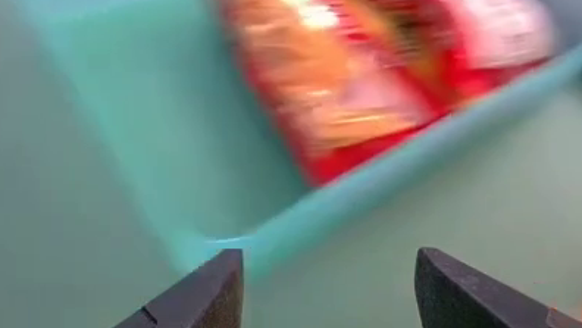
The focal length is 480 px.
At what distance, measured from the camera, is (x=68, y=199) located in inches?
7.78

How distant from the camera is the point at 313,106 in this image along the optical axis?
0.658 ft

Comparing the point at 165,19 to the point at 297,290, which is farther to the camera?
the point at 165,19

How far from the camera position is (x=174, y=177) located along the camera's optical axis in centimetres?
21.1

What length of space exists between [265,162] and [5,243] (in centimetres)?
11.0

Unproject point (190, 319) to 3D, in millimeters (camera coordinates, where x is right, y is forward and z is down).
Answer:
(-15, 70, 23)

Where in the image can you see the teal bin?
(313,211)

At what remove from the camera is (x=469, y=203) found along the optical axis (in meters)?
0.231

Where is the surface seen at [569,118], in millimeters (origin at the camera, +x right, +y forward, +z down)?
(160, 276, -26)

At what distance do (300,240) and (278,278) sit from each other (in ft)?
0.061

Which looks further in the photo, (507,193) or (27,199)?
(507,193)

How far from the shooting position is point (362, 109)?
20.4cm

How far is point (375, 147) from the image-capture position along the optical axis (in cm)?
20.2

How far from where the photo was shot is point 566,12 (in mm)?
270

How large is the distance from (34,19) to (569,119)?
11.62 inches

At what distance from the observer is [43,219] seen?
0.191m

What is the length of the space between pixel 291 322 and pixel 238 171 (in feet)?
0.235
